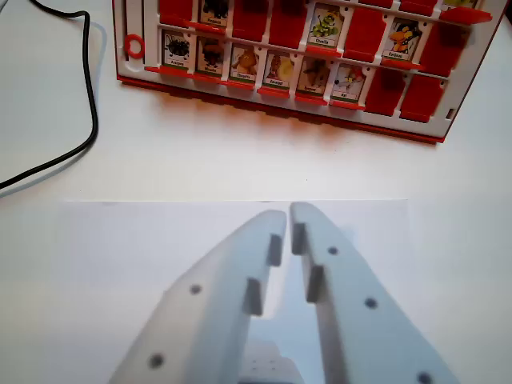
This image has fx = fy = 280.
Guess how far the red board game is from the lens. The camera is 22.9 cm from the red board game.
